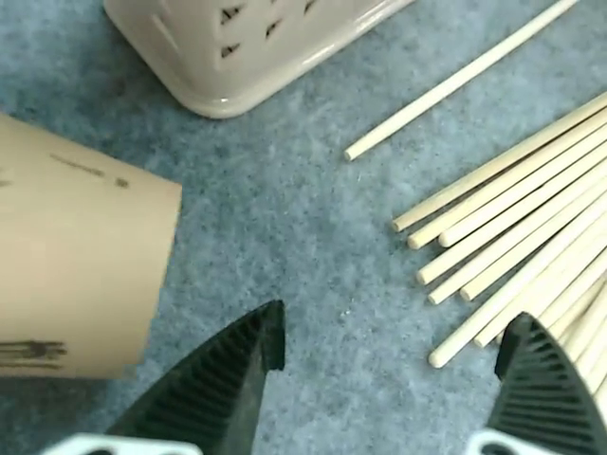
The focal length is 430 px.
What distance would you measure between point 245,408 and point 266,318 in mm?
26

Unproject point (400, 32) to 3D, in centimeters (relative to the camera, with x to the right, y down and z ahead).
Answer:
(3.7, -8.4, 18.4)

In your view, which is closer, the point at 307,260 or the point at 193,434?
the point at 193,434

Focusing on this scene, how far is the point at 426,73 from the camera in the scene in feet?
0.596

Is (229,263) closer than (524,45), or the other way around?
(229,263)

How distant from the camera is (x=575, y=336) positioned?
0.525ft

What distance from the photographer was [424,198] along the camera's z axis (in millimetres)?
166

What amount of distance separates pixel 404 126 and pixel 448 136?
2.0cm

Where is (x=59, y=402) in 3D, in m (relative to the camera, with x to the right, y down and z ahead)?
(-0.073, 0.050, 0.123)

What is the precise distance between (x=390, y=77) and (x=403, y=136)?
0.027 meters

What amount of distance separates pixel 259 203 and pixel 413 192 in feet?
0.197

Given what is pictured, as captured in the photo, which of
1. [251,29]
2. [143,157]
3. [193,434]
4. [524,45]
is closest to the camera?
[193,434]

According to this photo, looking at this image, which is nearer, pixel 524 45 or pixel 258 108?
pixel 258 108

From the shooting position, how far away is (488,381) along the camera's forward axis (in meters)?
0.155

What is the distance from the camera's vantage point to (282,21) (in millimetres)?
126

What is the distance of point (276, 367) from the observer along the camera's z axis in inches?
4.72

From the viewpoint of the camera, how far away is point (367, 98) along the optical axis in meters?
0.172

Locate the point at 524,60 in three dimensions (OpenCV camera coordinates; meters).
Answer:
(0.097, -0.077, 0.197)

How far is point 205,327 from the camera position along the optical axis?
0.137 meters

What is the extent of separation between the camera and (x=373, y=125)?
169mm

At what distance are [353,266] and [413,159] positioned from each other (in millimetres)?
51

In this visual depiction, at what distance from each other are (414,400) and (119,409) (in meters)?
0.094

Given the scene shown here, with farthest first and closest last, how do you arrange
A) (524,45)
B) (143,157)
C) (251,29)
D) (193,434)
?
(524,45) → (143,157) → (251,29) → (193,434)
